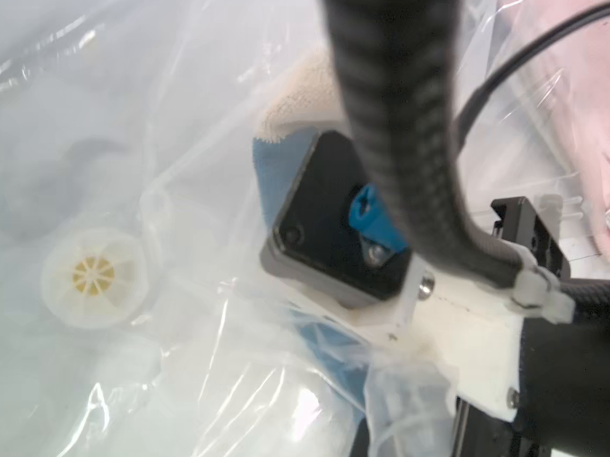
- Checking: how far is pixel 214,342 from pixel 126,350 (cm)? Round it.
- Approximately 5 centimetres.
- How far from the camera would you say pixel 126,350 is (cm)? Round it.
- About 23 centimetres.
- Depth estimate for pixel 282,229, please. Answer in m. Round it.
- It's about 0.09 metres away.
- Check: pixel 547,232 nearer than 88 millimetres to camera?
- No.
